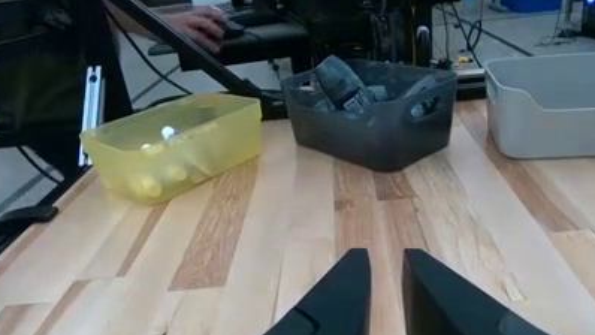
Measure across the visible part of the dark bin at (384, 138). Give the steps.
Real size ~ 20.1 cm
Edge pixels: (287, 106), (451, 125)
Apparent size = sqrt((451 - 287)**2 + (125 - 106)**2) = 165 px
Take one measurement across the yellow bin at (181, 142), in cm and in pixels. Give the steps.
Real size ~ 19.4 cm
Edge pixels: (99, 174), (260, 118)
Apparent size = sqrt((260 - 99)**2 + (174 - 118)**2) = 170 px
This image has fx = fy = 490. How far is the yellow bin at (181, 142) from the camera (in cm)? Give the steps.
Depth = focal length * real size / apparent size = 490 * 19.4 / 170 = 55.9 cm
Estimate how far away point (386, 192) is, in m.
0.499
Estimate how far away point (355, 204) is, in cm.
48.2
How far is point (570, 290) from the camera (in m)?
0.340
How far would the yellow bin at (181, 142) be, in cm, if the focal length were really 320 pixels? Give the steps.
Depth = focal length * real size / apparent size = 320 * 19.4 / 170 = 36.5 cm
